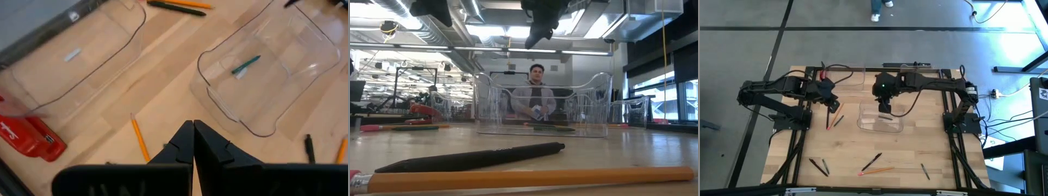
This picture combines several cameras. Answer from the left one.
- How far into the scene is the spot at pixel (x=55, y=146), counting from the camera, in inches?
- 12.1 inches
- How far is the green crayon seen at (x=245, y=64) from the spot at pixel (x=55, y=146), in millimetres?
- 427 millimetres
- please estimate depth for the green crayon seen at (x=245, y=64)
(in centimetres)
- 41.7 centimetres
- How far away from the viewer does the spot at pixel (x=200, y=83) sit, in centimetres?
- 39.1 centimetres
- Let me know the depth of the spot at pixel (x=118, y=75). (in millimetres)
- 369 millimetres
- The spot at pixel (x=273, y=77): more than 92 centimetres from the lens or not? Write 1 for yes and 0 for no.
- 0
